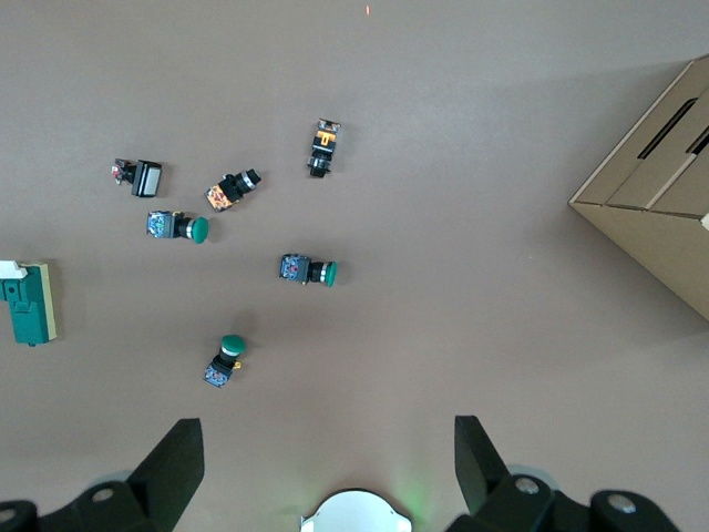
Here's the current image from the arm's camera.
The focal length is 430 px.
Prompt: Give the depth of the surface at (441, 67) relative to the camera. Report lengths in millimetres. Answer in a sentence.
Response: The surface at (441, 67) sits 580 millimetres from the camera.

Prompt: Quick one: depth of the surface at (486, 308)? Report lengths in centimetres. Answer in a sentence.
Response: The estimated depth of the surface at (486, 308) from the camera is 65.0 centimetres.

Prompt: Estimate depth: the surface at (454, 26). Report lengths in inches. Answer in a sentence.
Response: The estimated depth of the surface at (454, 26) from the camera is 22.4 inches.

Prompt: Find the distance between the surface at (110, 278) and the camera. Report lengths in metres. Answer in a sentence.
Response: In this image, the depth of the surface at (110, 278) is roughly 0.653 metres.

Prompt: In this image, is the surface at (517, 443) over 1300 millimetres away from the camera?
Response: no

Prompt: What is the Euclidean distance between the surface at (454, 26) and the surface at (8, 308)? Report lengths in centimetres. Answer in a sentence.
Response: The surface at (454, 26) and the surface at (8, 308) are 78.8 centimetres apart.

